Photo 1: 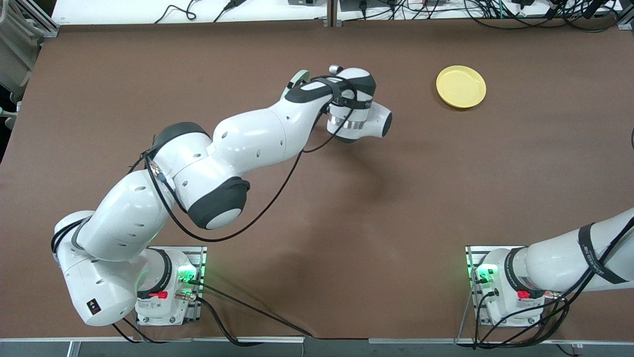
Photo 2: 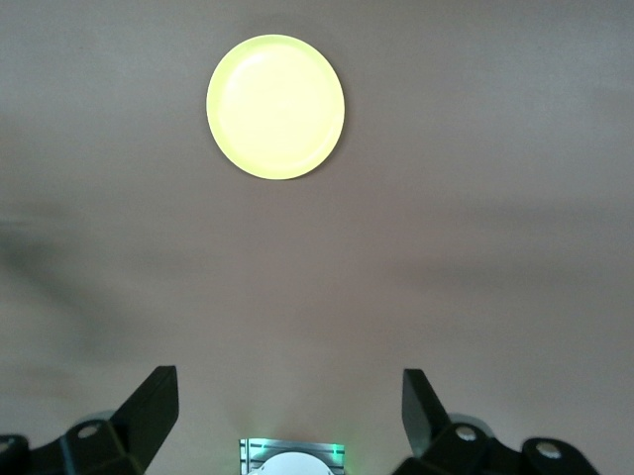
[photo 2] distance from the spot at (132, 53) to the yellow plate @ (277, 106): 8 inches
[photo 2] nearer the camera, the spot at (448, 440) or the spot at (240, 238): the spot at (448, 440)
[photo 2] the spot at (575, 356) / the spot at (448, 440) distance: 26 inches
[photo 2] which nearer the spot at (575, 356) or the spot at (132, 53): the spot at (132, 53)
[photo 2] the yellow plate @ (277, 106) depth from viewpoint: 21 inches
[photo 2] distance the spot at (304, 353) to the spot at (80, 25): 23 inches
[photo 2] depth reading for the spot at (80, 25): 20 inches
